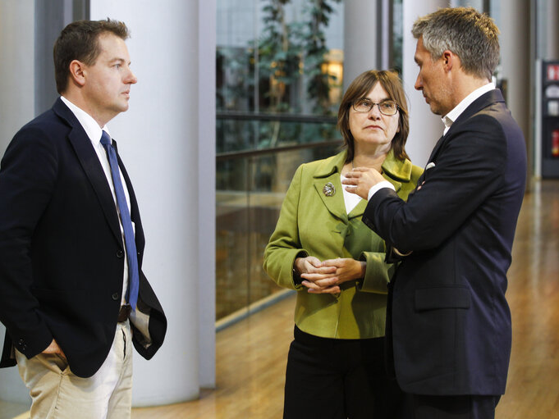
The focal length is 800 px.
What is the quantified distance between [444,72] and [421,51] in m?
0.09

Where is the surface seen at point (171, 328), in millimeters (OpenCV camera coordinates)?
(-588, 651, 4348)

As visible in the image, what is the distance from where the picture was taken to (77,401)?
7.10 feet

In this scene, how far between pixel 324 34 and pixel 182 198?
1232 cm

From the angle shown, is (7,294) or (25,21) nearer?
(7,294)

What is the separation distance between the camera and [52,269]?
208cm

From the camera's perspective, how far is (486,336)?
6.86ft

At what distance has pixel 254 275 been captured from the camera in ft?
22.4

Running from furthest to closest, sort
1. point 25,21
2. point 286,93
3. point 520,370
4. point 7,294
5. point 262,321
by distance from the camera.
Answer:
1. point 286,93
2. point 262,321
3. point 520,370
4. point 25,21
5. point 7,294

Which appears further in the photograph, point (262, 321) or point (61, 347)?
point (262, 321)

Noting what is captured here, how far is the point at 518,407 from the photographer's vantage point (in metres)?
4.43

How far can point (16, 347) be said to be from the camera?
203 centimetres

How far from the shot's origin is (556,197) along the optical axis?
1426cm

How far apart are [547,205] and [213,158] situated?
381 inches

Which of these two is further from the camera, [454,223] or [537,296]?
[537,296]

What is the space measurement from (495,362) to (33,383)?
125 cm

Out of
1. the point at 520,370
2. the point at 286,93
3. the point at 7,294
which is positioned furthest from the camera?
the point at 286,93

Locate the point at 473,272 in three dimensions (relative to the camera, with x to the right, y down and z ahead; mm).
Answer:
(502, 164, 2066)

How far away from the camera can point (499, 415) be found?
14.2 feet

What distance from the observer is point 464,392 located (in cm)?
207

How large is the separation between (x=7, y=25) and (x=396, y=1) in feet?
37.2

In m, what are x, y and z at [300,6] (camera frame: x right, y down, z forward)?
(0.41, -3.94, 15.45)

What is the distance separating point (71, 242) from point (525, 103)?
1451 cm
